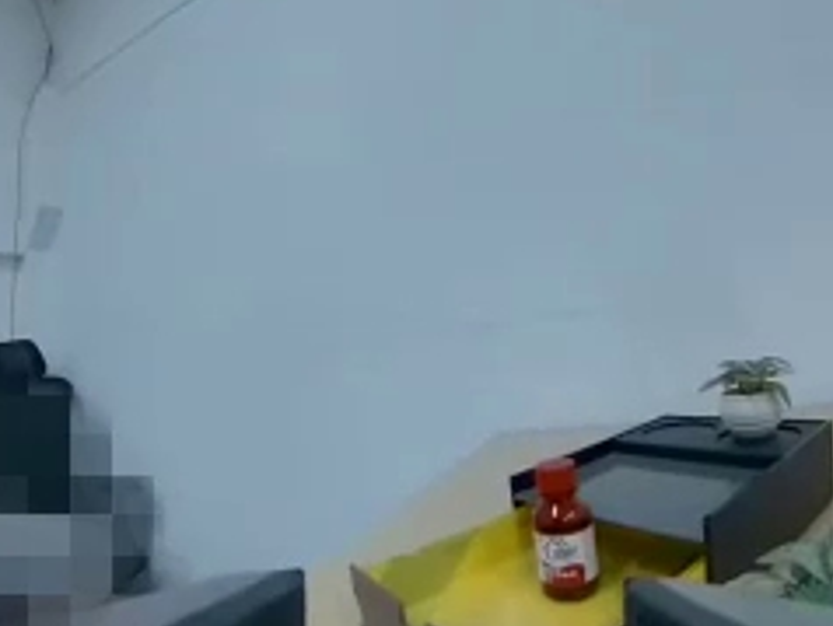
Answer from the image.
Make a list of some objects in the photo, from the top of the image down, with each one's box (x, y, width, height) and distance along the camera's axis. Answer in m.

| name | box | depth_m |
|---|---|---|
| small potted plant | [700, 357, 91, 80] | 0.467 |
| green succulent plant | [700, 357, 91, 56] | 0.477 |
| red bottle | [532, 458, 66, 144] | 0.371 |

